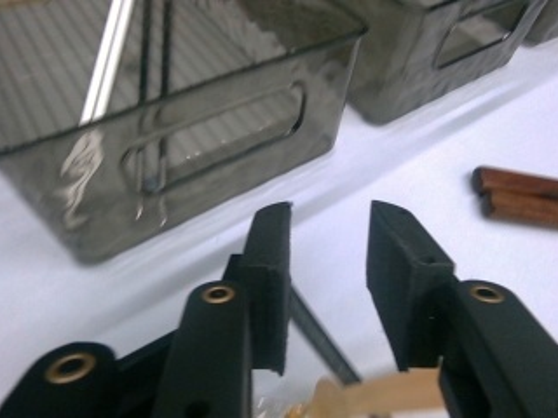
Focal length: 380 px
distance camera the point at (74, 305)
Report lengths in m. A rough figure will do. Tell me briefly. Along the camera's viewing axis, the point at (74, 305) is 0.17 m out.
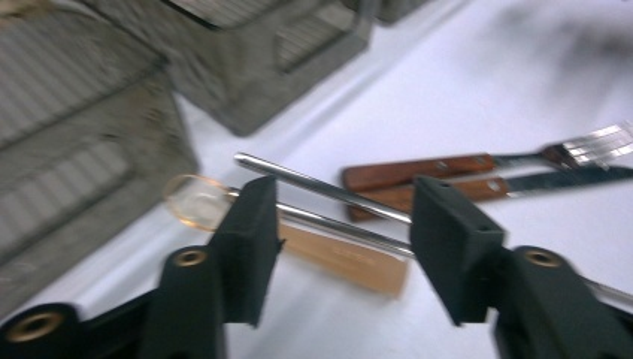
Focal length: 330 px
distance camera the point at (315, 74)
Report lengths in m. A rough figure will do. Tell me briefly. Along the camera's viewing axis, the point at (315, 74) is 0.24 m out.
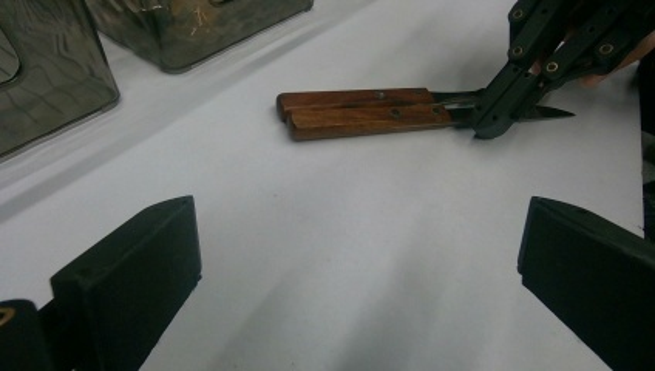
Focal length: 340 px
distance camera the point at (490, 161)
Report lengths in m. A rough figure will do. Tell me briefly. Along the camera's viewing axis, the point at (490, 161) is 0.20 m out.
